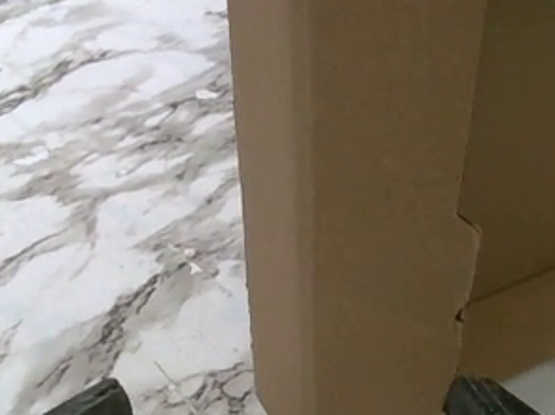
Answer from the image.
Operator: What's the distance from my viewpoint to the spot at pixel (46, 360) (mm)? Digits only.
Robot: 252
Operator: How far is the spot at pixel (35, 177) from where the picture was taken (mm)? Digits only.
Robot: 331
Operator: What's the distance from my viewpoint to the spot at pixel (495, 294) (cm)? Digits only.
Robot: 25.2
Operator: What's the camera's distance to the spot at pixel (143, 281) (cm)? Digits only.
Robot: 27.8
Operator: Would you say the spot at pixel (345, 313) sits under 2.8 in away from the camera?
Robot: no
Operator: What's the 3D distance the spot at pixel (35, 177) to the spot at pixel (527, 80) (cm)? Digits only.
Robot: 21.6
